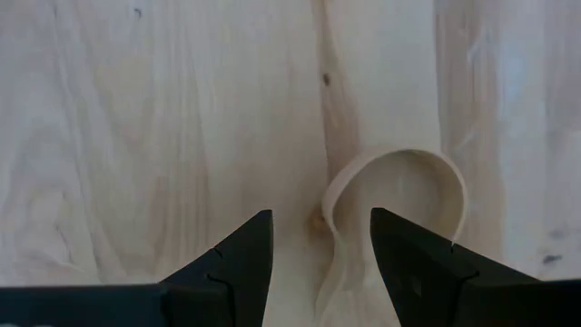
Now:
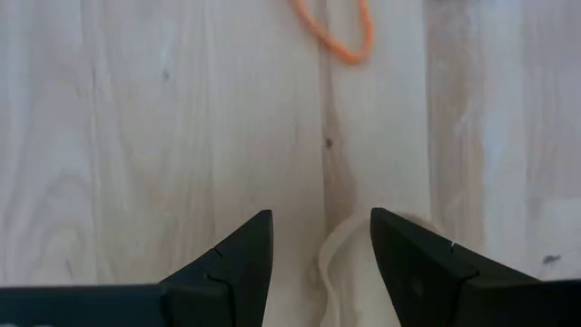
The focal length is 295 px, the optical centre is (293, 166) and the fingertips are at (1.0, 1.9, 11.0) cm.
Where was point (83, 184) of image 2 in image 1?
[62, 141]
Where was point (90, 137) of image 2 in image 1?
[63, 88]
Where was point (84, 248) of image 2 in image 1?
[73, 211]
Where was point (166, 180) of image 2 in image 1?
[151, 133]
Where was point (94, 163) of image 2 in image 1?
[72, 117]
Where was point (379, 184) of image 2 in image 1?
[384, 123]
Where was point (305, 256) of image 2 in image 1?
[307, 204]
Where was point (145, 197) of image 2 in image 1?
[131, 153]
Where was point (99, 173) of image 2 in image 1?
[78, 128]
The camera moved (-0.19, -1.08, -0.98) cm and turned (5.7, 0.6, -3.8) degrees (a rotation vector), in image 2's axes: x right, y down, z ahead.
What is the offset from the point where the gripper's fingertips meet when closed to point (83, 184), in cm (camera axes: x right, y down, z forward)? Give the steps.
Same point in image 1: (62, 141)
Lens distortion: small
Corrected for the turn = (62, 141) rotated by (-5.7, -0.6, 3.8) degrees = (60, 155)
Shift in y = 155 − 184 = -29 px
Pixels from centre = 155 − 166 = -11 px
Depth = (focal length × move down − pixels from centre × move ahead) ÷ shift = (295 × (-1.08) − (-11) × (-0.98)) ÷ (-29) = (-318.6 − 10.78) ÷ (-29) = -329.38 ÷ (-29) = 11.4 cm
Right of the camera = (x − centre x) × depth ÷ focal length = (83 − 293) × 11.4 ÷ 295 = -8.1 cm
Down from the camera = (y − centre y) × depth ÷ focal length = (184 − 166) × 11.4 ÷ 295 = 0.7 cm
From the fingertips = (right, down, depth) − fingertips = (-8.1, 0.7, 11.4) − (1.0, 1.9, 11.0) = (-9.1, -1.2, 0.4) cm
Is that point where the fingertips would close? no
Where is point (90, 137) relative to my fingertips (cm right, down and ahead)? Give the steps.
Same point in image 1: (63, 88)
Lens distortion: small
Corrected for the turn = (63, 88) rotated by (-5.7, -0.6, 3.8) degrees = (68, 103)
Shift in y = 103 − 137 = -34 px
Pixels from centre = 103 − 166 = -63 px
Depth = (focal length × move down − pixels from centre × move ahead) ÷ shift = (295 × (-1.08) − (-63) × (-0.98)) ÷ (-34) = (-318.6 − 61.74) ÷ (-34) = -380.34 ÷ (-34) = 11.2 cm
Right of the camera = (x − centre x) × depth ÷ focal length = (90 − 293) × 11.2 ÷ 295 = -7.7 cm
Down from the camera = (y − centre y) × depth ÷ focal length = (137 − 166) × 11.2 ÷ 295 = -1.1 cm
From the fingertips = (right, down, depth) − fingertips = (-7.7, -1.1, 11.2) − (1.0, 1.9, 11.0) = (-8.7, -3.0, 0.2) cm
Is that point where the fingertips would close? no
